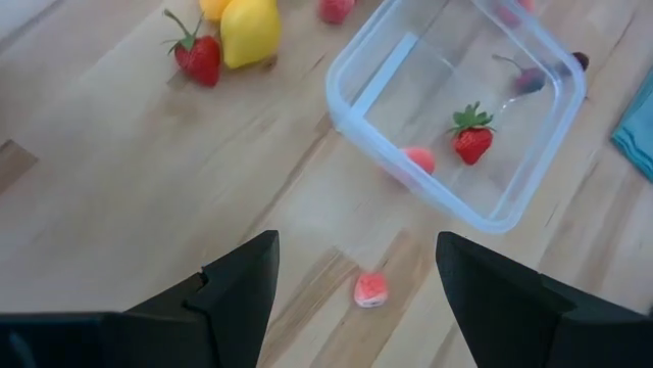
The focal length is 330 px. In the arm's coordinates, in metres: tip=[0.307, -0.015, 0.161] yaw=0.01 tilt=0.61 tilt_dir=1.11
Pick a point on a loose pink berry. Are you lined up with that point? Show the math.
Loose pink berry: at (370, 289)
Spot straight below the gripper: (282, 247)
Gap right in the image ~ 0.065 m
Gap up in the image ~ -0.032 m
Image right, in the arm's axes = (cos(yaw), sin(yaw)) = (cos(0.01), sin(0.01)) = (1.000, 0.010)
Image up, in the arm's axes = (-sin(yaw), cos(yaw)) = (-0.010, 1.000)
Move = gap right * image right + gap up * image up = 0.065 * (1.000, 0.010) + (-0.032) * (-0.010, 1.000) = (0.065, -0.031) m
Target = tip + move = (0.307, -0.015) + (0.065, -0.031) = (0.372, -0.046) m
Length of the move = sqrt(0.065**2 + (-0.031)**2) = 0.072 m
Lined up (within 0.02 m)? 0.072 >= 0.02, so no
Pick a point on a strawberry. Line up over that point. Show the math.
Strawberry: at (470, 142)
Spot straight below the gripper: (282, 247)
Gap right in the image ~ 0.152 m
Gap up in the image ~ 0.087 m
Image right, in the arm's axes = (cos(yaw), sin(yaw)) = (cos(0.01), sin(0.01)) = (1.000, 0.010)
Image up, in the arm's axes = (-sin(yaw), cos(yaw)) = (-0.010, 1.000)
Move = gap right * image right + gap up * image up = 0.152 * (1.000, 0.010) + 0.087 * (-0.010, 1.000) = (0.151, 0.089) m
Target = tip + move = (0.307, -0.015) + (0.151, 0.089) = (0.458, 0.074) m
Length of the move = sqrt(0.151**2 + 0.089**2) = 0.175 m
Lined up before the move (within 0.02 m)? 0.175 >= 0.02, so no
